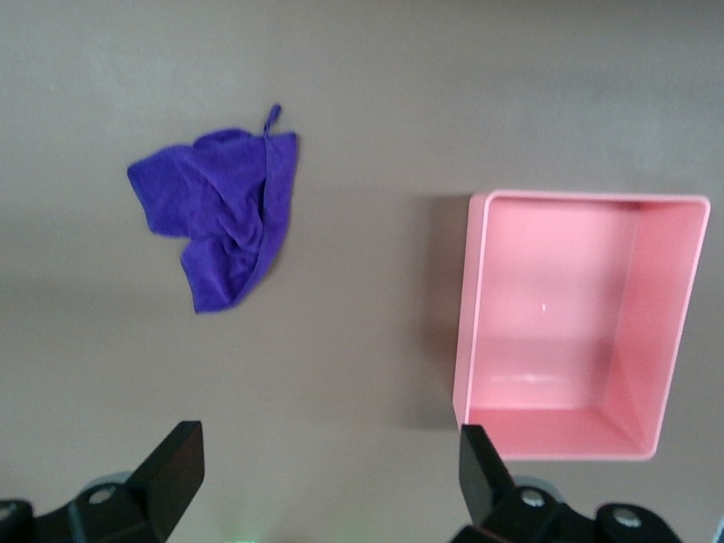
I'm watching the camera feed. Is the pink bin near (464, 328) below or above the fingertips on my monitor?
above
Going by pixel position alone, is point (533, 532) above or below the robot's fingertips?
below
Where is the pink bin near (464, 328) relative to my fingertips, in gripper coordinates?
right 5.6 in; down 2.2 in; forward 15.3 in
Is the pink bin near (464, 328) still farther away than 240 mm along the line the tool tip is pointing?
yep
